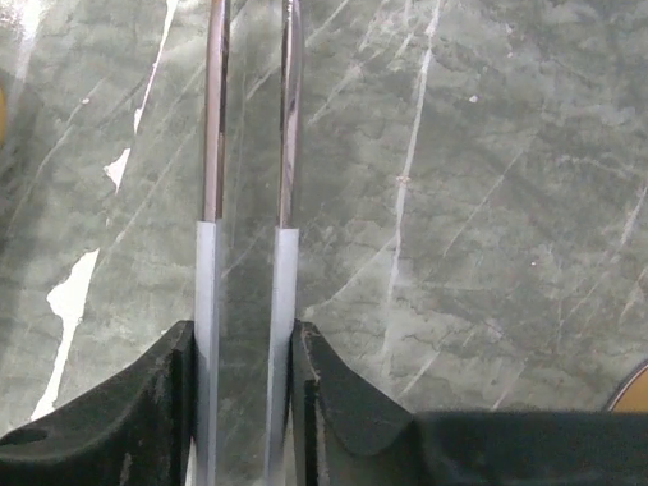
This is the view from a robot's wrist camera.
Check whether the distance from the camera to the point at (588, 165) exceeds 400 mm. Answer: No.
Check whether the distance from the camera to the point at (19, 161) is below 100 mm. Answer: No.
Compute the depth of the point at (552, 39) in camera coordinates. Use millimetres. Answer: 159 mm.
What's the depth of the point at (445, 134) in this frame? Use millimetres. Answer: 157 mm.
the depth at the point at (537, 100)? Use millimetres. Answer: 159 mm.
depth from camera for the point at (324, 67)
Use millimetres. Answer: 153 mm.
